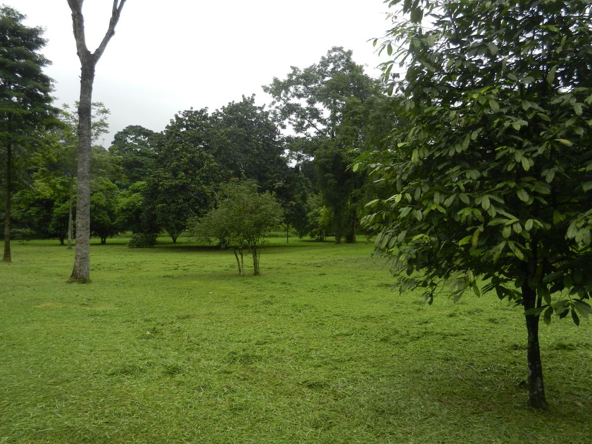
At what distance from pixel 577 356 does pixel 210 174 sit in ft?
76.2

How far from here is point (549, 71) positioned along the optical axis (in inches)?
103

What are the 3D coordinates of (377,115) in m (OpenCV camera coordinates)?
(2.64, -3.44, 13.21)

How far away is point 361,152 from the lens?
3150mm

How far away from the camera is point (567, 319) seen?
5.50 m

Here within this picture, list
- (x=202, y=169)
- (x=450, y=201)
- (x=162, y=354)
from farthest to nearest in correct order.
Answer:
(x=202, y=169) > (x=162, y=354) > (x=450, y=201)

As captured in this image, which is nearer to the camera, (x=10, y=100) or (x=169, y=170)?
(x=10, y=100)

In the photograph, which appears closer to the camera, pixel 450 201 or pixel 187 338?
pixel 450 201

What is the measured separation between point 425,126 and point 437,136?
11 cm

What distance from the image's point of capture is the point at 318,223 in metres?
36.0

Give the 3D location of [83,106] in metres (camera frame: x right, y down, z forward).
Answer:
(-5.29, -2.87, 10.16)

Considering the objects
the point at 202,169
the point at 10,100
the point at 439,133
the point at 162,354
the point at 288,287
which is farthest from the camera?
the point at 202,169

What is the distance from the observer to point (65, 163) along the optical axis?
24203 millimetres

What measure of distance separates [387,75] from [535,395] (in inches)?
103

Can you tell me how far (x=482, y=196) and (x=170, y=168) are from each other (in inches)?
988

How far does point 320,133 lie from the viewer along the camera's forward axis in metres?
29.3

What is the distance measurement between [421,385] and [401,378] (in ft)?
0.68

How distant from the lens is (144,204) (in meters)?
26.0

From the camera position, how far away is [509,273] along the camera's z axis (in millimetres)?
2951

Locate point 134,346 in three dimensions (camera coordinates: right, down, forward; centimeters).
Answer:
(-185, 144, 470)

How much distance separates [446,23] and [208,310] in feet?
18.6

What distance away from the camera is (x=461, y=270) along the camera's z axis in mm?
2898

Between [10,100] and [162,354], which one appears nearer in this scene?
[162,354]
